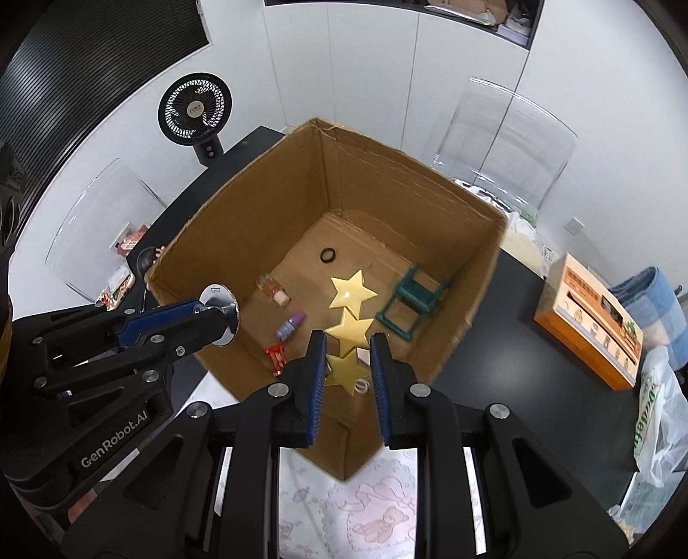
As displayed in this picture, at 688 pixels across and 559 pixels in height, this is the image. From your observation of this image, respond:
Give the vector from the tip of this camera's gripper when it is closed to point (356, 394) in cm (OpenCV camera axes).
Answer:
(1.5, 14.6, 23.7)

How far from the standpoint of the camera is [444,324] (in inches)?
10.34

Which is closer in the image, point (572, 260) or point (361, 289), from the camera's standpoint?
point (361, 289)

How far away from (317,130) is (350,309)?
294mm

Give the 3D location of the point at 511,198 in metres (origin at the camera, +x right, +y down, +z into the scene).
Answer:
(0.633, -0.284, 0.844)

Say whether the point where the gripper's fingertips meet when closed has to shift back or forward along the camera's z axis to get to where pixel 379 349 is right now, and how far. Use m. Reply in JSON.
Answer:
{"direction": "back", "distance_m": 0.022}

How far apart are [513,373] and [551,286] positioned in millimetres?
185

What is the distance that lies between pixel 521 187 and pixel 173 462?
44.14 inches

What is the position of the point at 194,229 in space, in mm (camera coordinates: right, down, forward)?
(-168, -48, 259)

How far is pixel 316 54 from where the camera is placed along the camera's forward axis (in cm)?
100.9

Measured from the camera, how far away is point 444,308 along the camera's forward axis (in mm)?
327

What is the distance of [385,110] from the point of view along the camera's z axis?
1.142 m

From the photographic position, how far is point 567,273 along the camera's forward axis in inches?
14.58

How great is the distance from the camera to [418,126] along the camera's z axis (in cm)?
111.4

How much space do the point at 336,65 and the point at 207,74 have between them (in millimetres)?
767

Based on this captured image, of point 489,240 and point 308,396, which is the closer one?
point 308,396

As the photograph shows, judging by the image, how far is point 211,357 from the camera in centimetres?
21.5

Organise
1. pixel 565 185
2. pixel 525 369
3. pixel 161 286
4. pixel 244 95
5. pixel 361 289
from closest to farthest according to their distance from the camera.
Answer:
pixel 361 289, pixel 161 286, pixel 525 369, pixel 565 185, pixel 244 95

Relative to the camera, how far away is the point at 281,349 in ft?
1.279

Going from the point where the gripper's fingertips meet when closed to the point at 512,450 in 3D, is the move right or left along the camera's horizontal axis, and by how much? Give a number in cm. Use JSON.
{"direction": "right", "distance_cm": 4.3}

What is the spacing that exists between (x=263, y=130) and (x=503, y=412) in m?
0.788

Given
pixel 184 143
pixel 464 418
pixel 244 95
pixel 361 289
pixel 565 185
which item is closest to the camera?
pixel 464 418

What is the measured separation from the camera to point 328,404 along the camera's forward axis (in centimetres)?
36.1

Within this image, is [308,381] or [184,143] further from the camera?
[184,143]

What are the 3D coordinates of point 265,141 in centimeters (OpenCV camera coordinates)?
(-21.2, -34.9, 62.4)

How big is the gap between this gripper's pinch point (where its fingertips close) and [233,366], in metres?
0.181

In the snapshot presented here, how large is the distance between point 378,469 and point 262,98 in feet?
5.994
